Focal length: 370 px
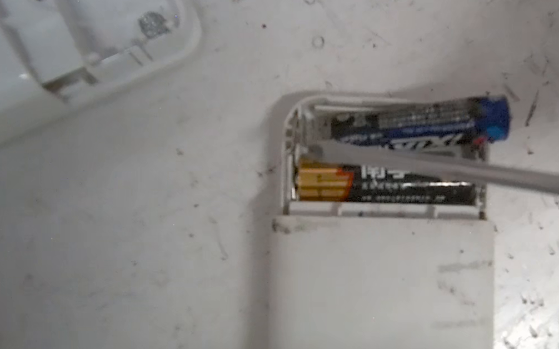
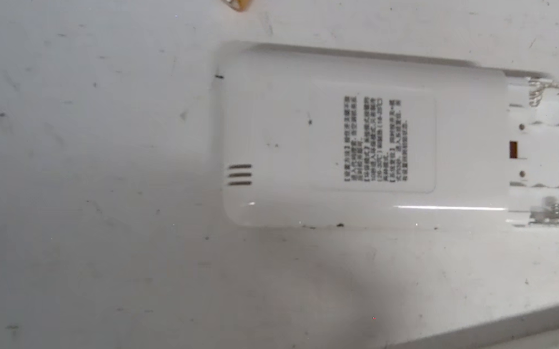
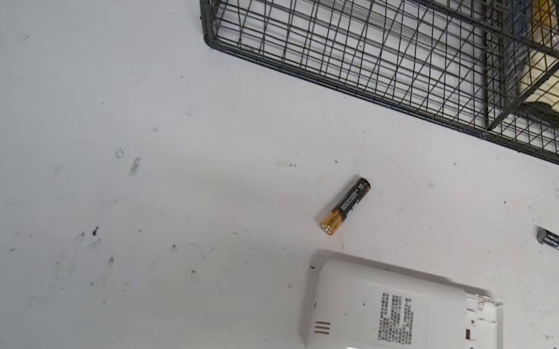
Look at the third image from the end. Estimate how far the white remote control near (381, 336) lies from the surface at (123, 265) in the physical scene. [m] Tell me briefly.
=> approx 0.067 meters
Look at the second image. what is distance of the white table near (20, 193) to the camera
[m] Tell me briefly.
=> Roughly 0.141 meters from the viewpoint.
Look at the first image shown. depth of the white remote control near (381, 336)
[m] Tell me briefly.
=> Roughly 0.079 meters from the viewpoint.
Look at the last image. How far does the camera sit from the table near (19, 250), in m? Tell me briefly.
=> Around 0.220 meters.
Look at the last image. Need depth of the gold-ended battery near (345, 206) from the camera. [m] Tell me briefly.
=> Roughly 0.237 meters from the viewpoint.
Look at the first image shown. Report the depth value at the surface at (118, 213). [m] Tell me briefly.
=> It's 0.107 meters away.
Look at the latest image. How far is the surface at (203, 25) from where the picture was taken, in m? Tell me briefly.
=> It's roughly 0.275 meters from the lens.
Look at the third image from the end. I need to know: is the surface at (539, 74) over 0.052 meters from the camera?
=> Yes.
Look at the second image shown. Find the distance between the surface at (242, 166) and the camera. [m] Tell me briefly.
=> Somewhere near 0.122 meters.
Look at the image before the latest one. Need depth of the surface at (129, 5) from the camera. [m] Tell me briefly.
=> Looks like 0.149 meters.
